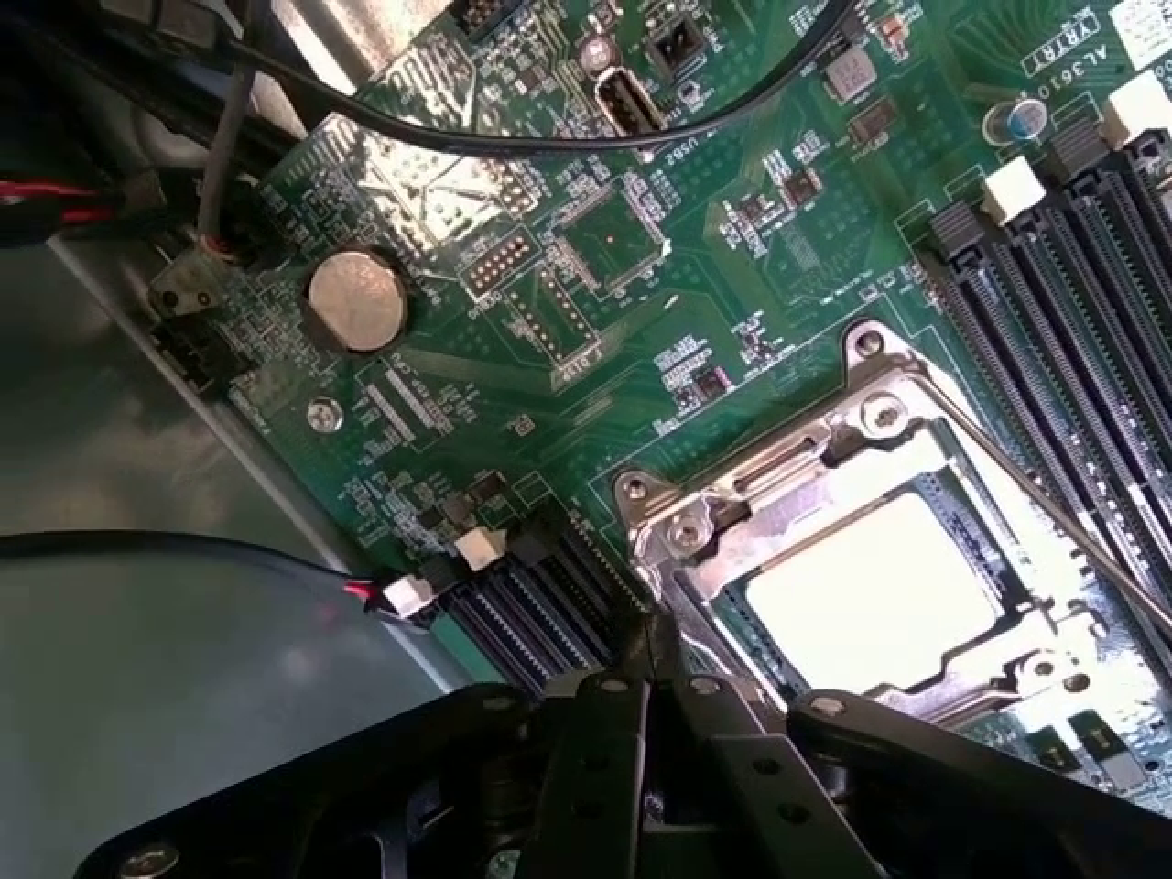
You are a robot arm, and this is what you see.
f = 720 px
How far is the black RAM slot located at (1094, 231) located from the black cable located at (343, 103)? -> Close to 12.9 centimetres.
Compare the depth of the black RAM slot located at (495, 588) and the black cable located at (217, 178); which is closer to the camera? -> The closer one is the black cable.
